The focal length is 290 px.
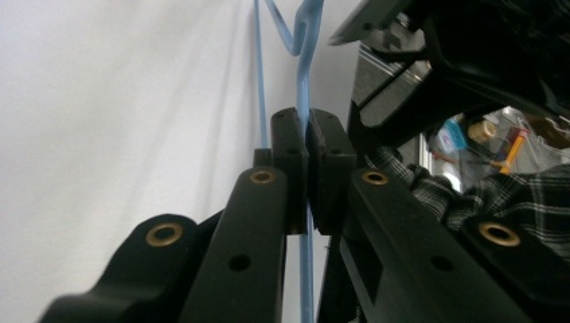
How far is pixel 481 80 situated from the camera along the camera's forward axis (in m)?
0.311

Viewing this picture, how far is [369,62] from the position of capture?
1.442 meters

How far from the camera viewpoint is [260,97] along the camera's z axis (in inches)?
10.43

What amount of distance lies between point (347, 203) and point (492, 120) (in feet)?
5.065

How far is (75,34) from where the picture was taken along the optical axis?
21.1cm

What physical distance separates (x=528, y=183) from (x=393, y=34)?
1.518 m

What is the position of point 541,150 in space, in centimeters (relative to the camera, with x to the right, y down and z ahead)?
(124.7, -5.7, 141.0)

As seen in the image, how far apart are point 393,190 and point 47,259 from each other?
19.4 centimetres

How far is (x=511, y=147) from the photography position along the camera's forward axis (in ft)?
4.361

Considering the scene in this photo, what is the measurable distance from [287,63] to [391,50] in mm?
1467

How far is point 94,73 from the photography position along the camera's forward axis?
0.686ft

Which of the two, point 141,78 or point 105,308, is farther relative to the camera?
point 141,78

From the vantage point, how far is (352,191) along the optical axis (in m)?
0.079

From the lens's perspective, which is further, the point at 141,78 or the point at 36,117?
the point at 141,78

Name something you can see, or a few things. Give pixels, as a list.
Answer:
- blue wire (304, 94)

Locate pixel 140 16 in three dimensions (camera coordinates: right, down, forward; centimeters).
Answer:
(-11.9, -11.9, 23.8)

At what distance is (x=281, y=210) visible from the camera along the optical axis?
0.225ft

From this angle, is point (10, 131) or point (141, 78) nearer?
point (10, 131)
